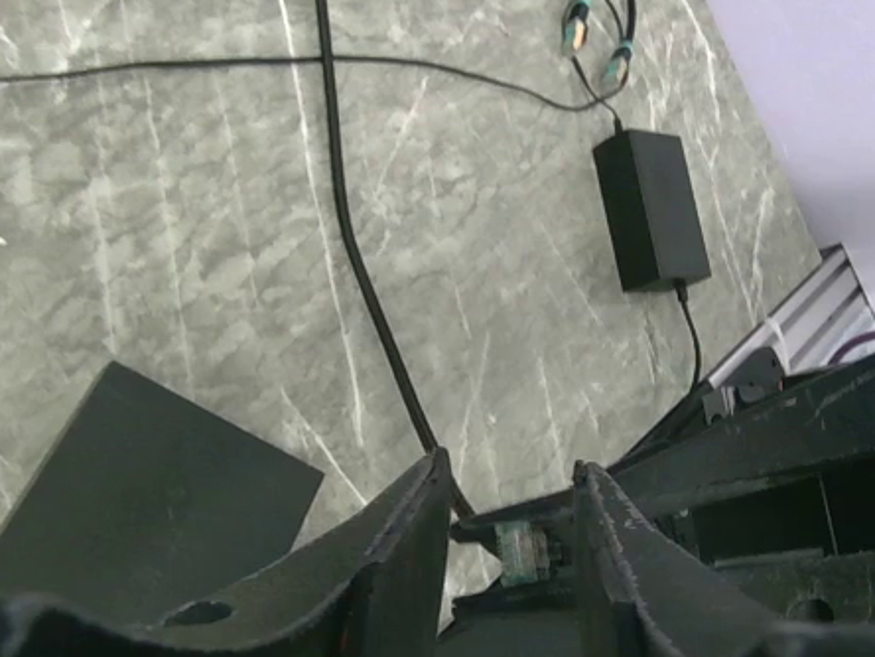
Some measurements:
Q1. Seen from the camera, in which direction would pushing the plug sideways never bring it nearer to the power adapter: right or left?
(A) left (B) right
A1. A

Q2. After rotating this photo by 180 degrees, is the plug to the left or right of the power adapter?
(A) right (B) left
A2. A

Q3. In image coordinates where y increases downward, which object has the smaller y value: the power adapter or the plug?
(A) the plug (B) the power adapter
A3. B

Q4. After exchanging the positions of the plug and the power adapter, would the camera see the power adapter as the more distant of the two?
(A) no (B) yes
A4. A

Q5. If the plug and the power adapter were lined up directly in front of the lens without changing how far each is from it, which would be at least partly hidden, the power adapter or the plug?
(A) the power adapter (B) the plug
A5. A

